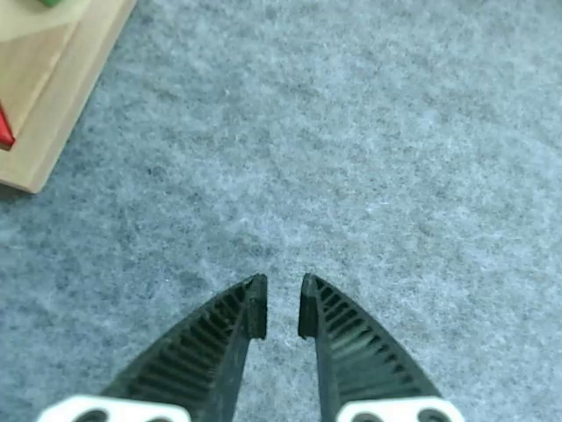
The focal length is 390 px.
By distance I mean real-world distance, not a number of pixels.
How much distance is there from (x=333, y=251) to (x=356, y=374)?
7.2 cm

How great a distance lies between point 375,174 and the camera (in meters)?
0.160

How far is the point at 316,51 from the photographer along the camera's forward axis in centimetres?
16.7

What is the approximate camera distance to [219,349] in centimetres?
9.1

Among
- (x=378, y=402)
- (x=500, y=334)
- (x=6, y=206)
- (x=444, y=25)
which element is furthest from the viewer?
(x=444, y=25)

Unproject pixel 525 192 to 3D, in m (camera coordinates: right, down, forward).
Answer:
(0.100, -0.008, 0.171)

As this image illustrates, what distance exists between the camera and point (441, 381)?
0.148 m

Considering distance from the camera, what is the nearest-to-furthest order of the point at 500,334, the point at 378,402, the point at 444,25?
the point at 378,402 < the point at 500,334 < the point at 444,25

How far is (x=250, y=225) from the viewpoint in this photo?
0.146 m

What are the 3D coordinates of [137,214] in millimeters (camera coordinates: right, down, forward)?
(-55, 1, 139)

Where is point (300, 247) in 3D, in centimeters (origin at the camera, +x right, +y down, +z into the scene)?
(0.3, 1.4, 14.8)

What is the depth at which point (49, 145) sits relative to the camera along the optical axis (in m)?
0.132

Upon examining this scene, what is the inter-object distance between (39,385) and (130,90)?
0.340 feet

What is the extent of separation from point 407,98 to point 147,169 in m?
0.110

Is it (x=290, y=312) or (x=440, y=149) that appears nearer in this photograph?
(x=290, y=312)

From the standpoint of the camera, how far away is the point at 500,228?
0.540ft

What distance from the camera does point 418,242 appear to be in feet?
0.516

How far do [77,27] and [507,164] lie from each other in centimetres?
18.0

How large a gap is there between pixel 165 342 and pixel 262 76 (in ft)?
0.361

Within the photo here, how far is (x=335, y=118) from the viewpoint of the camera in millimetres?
162

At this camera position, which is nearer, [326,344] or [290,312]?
[326,344]

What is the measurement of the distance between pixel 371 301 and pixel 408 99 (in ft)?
0.285

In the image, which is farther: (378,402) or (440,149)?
(440,149)
